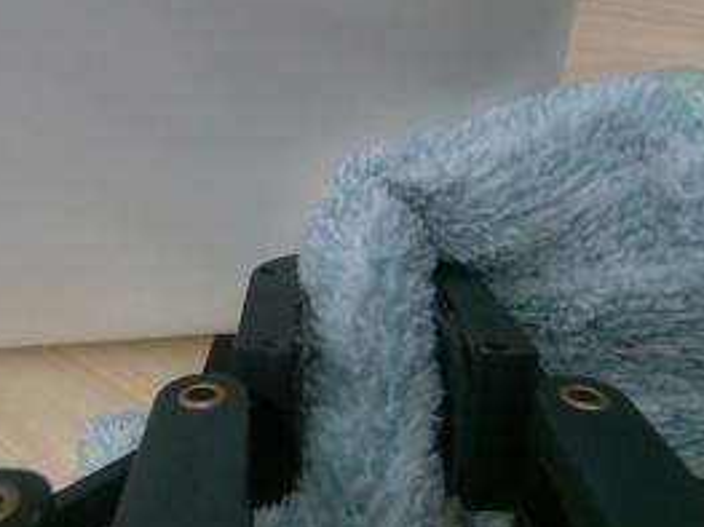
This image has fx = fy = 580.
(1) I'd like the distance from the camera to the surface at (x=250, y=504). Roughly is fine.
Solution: 5 centimetres
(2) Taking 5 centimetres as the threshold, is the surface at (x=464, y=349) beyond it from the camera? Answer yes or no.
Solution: Yes
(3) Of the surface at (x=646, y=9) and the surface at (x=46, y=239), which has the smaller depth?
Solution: The surface at (x=46, y=239)
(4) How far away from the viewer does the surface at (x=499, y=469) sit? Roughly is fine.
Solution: 7 centimetres
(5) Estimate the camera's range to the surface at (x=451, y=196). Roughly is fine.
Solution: 8 centimetres
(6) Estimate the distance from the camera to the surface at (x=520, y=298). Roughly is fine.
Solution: 9 centimetres
